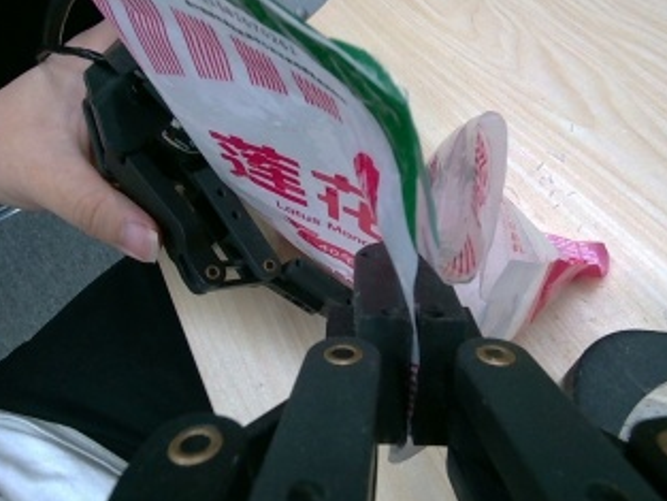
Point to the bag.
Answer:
(297, 133)

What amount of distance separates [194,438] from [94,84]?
0.15 metres

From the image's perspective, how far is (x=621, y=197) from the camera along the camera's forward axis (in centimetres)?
21.7

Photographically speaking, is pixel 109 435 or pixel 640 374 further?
pixel 109 435

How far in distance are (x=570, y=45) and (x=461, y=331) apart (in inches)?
10.24

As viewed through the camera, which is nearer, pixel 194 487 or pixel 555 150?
pixel 194 487

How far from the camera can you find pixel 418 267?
0.295ft

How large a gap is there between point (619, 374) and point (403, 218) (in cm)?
7.2

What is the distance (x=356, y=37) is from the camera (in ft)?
1.02

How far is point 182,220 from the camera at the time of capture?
177mm

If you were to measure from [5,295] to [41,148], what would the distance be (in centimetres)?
112.9

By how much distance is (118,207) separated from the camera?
179mm

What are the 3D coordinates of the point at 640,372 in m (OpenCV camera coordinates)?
(0.075, 0.030, 0.109)

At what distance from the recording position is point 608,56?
0.26 meters

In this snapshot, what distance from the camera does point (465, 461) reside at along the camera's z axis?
7.1 cm

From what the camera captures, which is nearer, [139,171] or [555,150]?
[139,171]

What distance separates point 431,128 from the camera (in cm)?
26.1

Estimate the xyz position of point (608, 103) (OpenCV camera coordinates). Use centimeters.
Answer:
(14.8, -7.9, 24.2)
